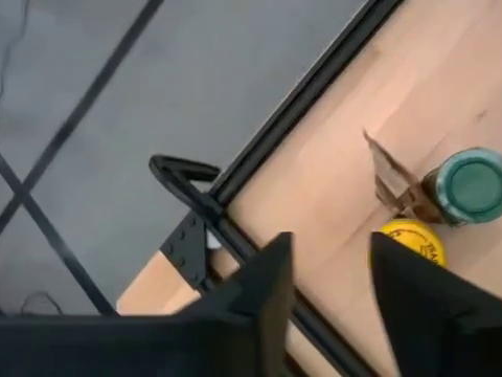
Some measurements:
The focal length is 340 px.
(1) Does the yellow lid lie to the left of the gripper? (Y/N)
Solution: N
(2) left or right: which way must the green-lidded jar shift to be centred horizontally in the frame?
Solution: left
